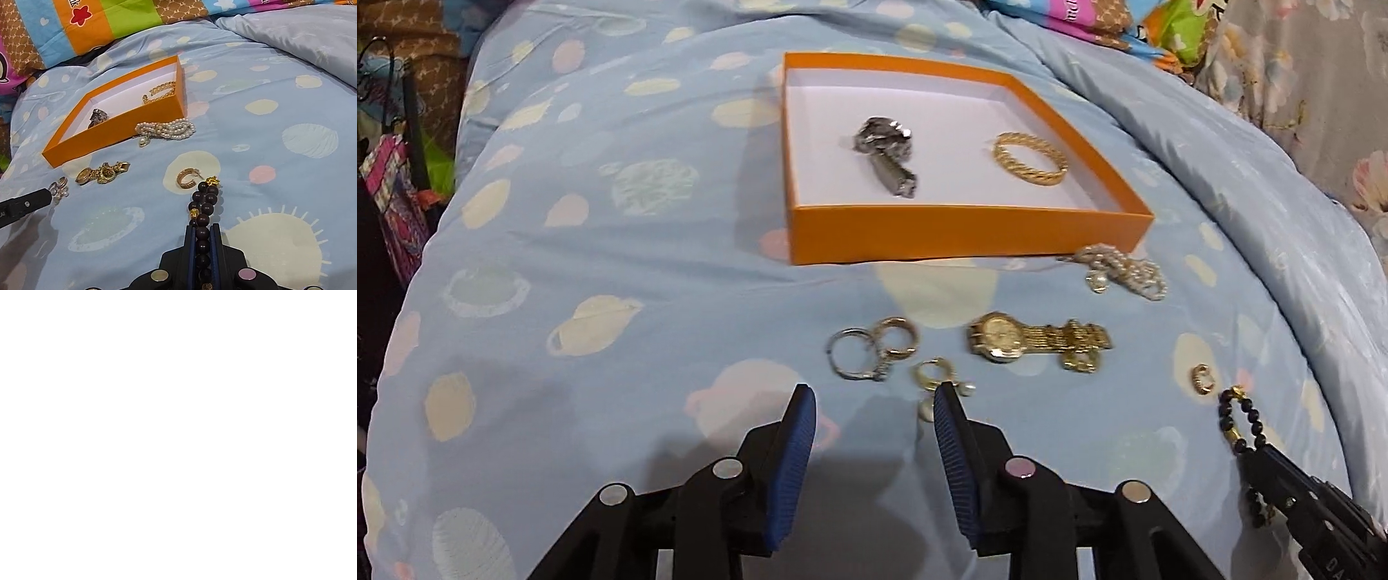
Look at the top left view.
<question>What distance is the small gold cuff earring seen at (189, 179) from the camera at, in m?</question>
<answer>0.170 m.</answer>
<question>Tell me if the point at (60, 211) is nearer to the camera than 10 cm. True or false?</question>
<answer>False.</answer>
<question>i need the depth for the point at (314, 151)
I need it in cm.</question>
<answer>14.6 cm.</answer>
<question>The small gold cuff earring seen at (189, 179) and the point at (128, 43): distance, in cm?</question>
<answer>54.7 cm.</answer>
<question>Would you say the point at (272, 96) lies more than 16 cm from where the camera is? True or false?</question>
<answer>True.</answer>
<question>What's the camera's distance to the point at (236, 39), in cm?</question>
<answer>47.0 cm.</answer>
